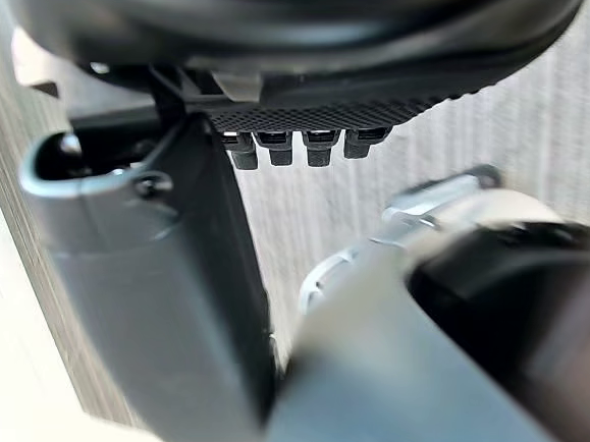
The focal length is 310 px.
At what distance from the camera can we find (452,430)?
0.215 feet

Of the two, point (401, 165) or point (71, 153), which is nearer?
point (71, 153)

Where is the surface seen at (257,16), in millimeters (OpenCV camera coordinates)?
(-5, -29, 44)

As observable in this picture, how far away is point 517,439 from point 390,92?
7.8 centimetres

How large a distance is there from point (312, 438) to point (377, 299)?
4.6 cm

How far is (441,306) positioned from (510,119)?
604mm

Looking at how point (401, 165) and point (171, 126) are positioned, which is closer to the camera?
point (171, 126)

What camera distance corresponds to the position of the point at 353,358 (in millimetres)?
82

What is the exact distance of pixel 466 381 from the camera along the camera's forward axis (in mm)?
74

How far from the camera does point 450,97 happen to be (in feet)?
0.23

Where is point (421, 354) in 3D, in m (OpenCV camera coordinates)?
(0.033, 0.035, 0.080)

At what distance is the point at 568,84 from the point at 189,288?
2.231 ft

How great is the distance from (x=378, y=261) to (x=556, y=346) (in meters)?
0.07

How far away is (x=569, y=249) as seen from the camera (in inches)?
2.96

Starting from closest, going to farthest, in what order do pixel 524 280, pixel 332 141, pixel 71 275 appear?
pixel 71 275 → pixel 524 280 → pixel 332 141

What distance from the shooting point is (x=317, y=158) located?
15.0 cm

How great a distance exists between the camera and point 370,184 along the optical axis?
2.111 ft

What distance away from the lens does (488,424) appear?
0.07 m

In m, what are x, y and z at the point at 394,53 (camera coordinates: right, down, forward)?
(0.016, -0.028, 0.050)

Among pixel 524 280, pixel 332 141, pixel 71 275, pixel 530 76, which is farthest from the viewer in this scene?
pixel 530 76

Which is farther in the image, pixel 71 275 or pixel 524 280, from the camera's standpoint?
pixel 524 280

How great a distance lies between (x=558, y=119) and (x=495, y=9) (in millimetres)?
638

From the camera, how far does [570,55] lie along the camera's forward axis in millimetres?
476
